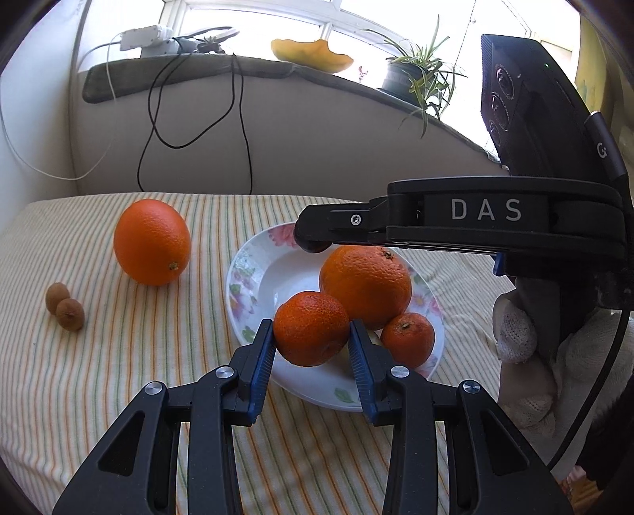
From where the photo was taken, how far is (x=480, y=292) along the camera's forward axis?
0.288 m

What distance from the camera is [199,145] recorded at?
15.26 inches

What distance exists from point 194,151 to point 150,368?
0.408 m

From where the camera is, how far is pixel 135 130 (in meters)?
0.313

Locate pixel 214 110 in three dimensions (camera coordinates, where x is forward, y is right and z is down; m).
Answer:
(0.348, -0.173, -0.273)

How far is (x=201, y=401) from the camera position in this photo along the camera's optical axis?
0.060 metres

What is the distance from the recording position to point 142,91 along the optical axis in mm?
267

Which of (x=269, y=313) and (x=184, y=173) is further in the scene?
(x=184, y=173)

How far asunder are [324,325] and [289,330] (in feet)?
0.051

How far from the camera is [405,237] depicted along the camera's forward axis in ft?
0.226

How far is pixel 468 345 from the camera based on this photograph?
0.207 meters

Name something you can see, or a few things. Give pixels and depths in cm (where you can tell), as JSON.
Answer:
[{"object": "potted plant", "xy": [412, 75]}, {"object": "striped cloth", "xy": [119, 376], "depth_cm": 10.9}, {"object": "floral plate", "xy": [254, 273], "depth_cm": 18.0}, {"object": "small mandarin", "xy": [408, 339], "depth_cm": 13.9}]

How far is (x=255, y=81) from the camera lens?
33.6cm

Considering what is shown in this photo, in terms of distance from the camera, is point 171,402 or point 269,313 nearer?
point 171,402

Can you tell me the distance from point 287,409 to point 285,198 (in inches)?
10.16

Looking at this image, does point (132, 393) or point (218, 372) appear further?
point (132, 393)

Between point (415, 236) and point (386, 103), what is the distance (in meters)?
0.512

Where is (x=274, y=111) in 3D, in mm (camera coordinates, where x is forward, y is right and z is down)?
(389, -70, -284)
